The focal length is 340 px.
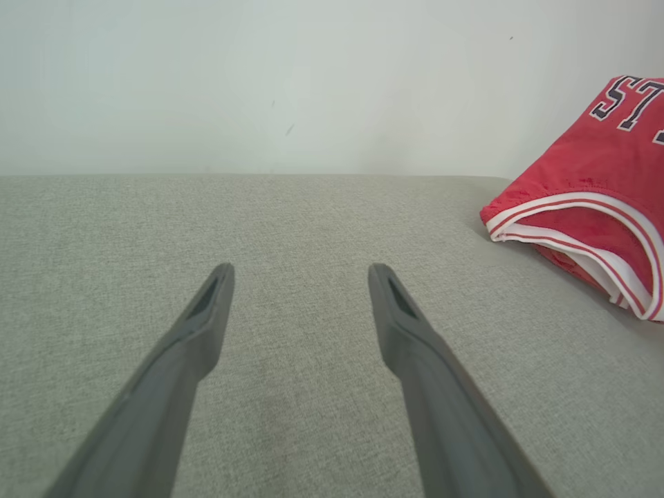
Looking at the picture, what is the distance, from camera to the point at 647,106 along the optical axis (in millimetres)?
314

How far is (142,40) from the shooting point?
348 mm

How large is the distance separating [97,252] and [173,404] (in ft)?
0.575

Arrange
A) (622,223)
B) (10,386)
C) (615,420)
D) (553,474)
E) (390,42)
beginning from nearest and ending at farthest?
(10,386), (553,474), (615,420), (622,223), (390,42)

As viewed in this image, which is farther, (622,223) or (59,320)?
(622,223)

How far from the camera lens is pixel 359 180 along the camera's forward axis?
1.408ft

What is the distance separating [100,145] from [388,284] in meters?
0.446

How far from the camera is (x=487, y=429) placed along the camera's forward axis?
5.9 centimetres

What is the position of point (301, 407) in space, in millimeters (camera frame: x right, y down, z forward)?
(-14, 74, 159)

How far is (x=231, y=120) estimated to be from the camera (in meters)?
0.454

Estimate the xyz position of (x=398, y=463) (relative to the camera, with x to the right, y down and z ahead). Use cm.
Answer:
(2.9, 9.6, 15.6)

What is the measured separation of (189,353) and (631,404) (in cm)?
29.1

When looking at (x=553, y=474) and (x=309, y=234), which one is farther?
(x=309, y=234)

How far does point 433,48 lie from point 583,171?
33.7 cm

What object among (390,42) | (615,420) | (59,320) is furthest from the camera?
(390,42)

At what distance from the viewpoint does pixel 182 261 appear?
209mm

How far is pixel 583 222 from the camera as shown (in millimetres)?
334

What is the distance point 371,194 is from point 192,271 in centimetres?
23.5

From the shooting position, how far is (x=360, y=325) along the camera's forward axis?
0.693ft

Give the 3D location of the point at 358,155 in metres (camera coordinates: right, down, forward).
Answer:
(0.046, -0.166, 0.607)

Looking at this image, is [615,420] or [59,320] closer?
[59,320]

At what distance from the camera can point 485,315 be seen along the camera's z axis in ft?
0.843

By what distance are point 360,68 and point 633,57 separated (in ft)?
2.575
